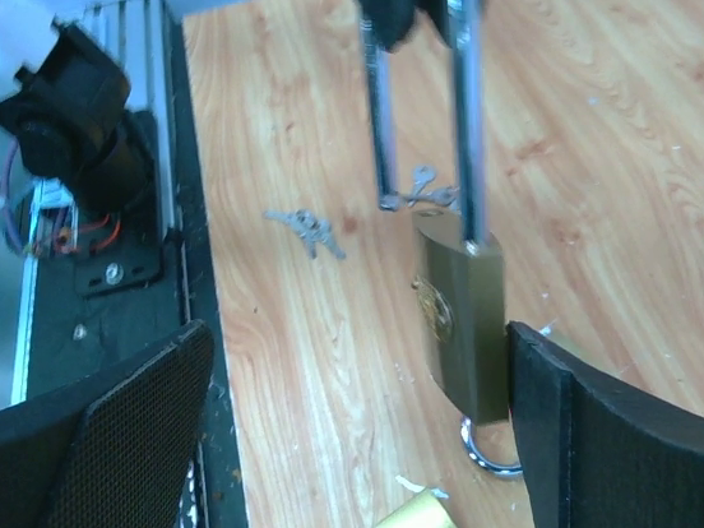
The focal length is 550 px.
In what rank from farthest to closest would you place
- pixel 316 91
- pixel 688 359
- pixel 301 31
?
pixel 301 31 > pixel 316 91 > pixel 688 359

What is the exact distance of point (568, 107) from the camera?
0.480 metres

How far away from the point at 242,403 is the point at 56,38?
27.5 centimetres

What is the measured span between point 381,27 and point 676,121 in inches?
16.94

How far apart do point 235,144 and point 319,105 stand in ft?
0.288

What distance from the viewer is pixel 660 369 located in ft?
1.155

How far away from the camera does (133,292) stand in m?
0.442

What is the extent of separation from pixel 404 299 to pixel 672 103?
0.299 m

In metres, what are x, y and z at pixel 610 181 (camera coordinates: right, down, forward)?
(0.210, -0.067, 0.433)

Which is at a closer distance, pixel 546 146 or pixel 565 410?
pixel 565 410

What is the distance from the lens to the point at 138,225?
18.52 inches

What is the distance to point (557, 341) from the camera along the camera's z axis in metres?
0.370

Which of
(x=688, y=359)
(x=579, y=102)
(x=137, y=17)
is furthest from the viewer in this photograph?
(x=137, y=17)

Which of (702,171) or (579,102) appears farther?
(579,102)

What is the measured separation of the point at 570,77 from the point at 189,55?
0.390 metres

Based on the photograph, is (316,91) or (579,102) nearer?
(579,102)

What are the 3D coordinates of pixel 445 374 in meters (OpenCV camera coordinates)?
(0.025, 0.030, 0.146)

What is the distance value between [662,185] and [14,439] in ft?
1.523

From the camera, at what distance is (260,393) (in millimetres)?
386

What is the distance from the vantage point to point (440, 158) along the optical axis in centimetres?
47.0

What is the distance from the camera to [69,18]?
0.658 metres

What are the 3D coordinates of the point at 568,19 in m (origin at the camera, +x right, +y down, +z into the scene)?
(0.218, -0.245, 0.539)

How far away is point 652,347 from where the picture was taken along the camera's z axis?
1.181 feet
